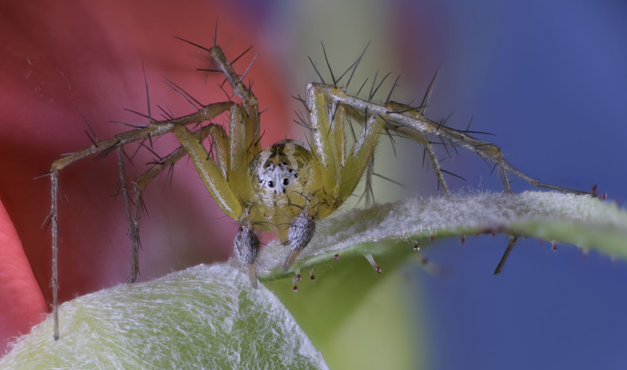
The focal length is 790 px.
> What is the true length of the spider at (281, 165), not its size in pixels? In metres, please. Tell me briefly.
Along its longest axis, the spider at (281, 165) measures 0.014 m.
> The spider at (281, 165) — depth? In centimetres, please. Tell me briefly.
The distance from the camera to the spider at (281, 165) is 2.1 cm.
